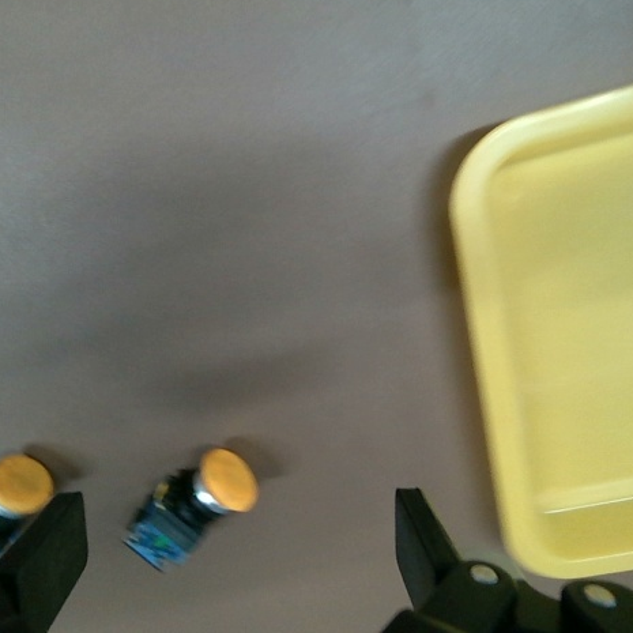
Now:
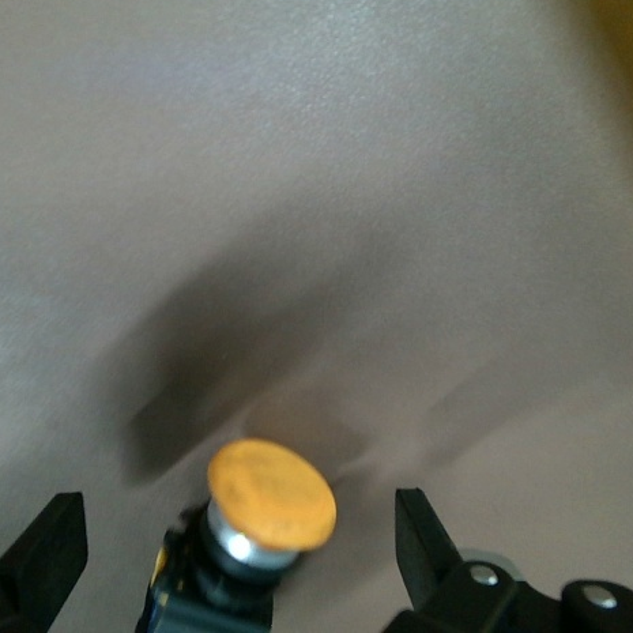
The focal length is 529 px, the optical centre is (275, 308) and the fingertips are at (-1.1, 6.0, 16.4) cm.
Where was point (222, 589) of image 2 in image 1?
[190, 513]
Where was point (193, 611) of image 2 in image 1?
[173, 518]
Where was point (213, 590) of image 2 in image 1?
[185, 511]
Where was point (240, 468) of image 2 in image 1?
[217, 465]
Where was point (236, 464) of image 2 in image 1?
[216, 462]
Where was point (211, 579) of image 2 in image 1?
[187, 507]
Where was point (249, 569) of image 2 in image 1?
[206, 509]
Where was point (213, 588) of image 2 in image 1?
[185, 511]
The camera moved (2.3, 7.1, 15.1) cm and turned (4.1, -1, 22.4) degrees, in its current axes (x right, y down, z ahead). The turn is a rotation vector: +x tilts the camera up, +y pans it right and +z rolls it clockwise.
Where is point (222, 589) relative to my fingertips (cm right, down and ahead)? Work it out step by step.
Same point in image 1: (190, 513)
Lens distortion: small
With the camera's turn undone = (190, 513) rotated by (-4.1, 1, -22.4) degrees = (291, 573)
Disparity in x = 291 - 222 = 69 px
Pixels from centre = 291 - 275 = 16 px
Depth = (focal length · move right - pixels from centre · move ahead) / disparity = (529 · 2.3 - 16 · 15.1) / 69 = (1216.7 - 241.6) / 69 = 975.1 / 69 = 14.1 cm
Right of the camera = (x - centre x) · depth / focal length = (222 - 275) · 14.1 / 529 = -1.4 cm
Down from the camera = (y - centre y) · depth / focal length = (589 - 308) · 14.1 / 529 = 7.5 cm
Offset = (right, down, depth) - fingertips = (-1.4, 7.5, 14.1) - (-1.1, 6.0, 16.4) = (-0.3, 1.5, -2.3) cm
Between the fingers? maybe
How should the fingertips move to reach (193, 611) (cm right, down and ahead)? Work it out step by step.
Same point in image 1: (173, 518)
Lens distortion: small
With the camera's turn undone = (173, 518) rotated by (-4.1, 1, -22.4) degrees = (277, 584)
Disparity in x = 277 - 193 = 84 px
Pixels from centre = 277 - 275 = 2 px
Depth = (focal length · move right - pixels from centre · move ahead) / disparity = (529 · 2.3 - 2 · 15.1) / 84 = (1216.7 - 30.2) / 84 = 1186.5 / 84 = 14.1 cm
Right of the camera = (x - centre x) · depth / focal length = (193 - 275) · 14.1 / 529 = -2.2 cm
Down from the camera = (y - centre y) · depth / focal length = (611 - 308) · 14.1 / 529 = 8.1 cm
Offset = (right, down, depth) - fingertips = (-2.2, 8.1, 14.1) - (-1.1, 6.0, 16.4) = (-1.1, 2.1, -2.3) cm
Between the fingers? no
